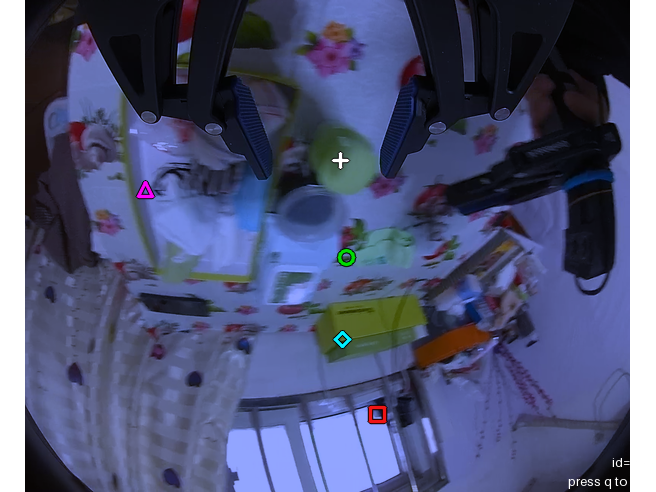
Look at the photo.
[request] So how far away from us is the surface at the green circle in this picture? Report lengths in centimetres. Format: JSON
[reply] {"answer_cm": 40.3}
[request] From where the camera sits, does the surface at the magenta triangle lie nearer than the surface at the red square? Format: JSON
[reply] {"answer": true}
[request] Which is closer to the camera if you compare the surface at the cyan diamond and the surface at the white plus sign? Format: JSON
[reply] {"answer": "surface at the white plus sign"}
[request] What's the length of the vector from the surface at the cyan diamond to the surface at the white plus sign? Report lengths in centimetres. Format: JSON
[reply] {"answer_cm": 42.3}
